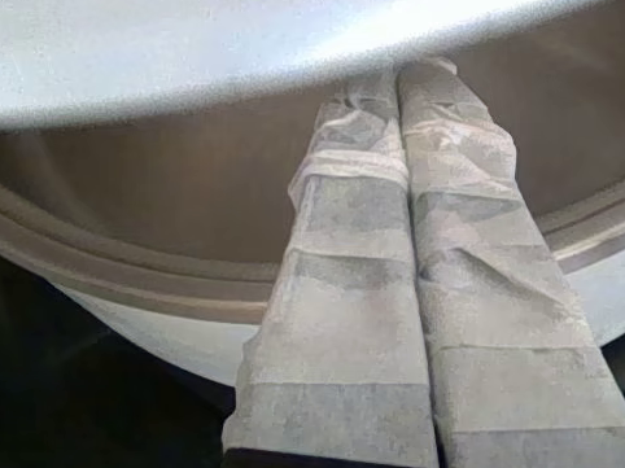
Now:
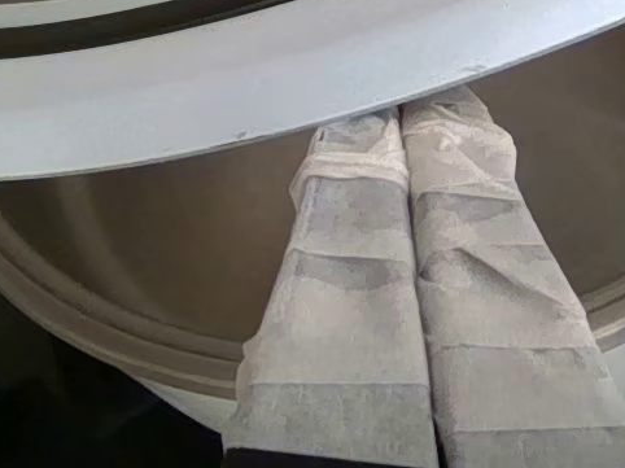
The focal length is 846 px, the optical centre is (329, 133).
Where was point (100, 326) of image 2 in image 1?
[37, 238]
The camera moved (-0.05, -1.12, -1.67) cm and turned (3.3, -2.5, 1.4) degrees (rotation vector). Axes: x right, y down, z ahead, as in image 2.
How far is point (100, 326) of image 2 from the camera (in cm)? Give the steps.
In image 1: (37, 238)
Lens distortion: small
Corrected for the turn = (37, 238) rotated by (-3.3, 2.5, -1.4) degrees = (79, 293)
Shift in y = 293 - 326 = -33 px
Pixels from centre = 293 - 133 = 160 px
Depth = (focal length · move down - pixels from centre · move ahead) / shift = (846 · (-1.12) - 160 · (-1.67)) / (-33) = (-947.52 - (-267.2)) / (-33) = -680.32 / (-33) = 20.6 cm
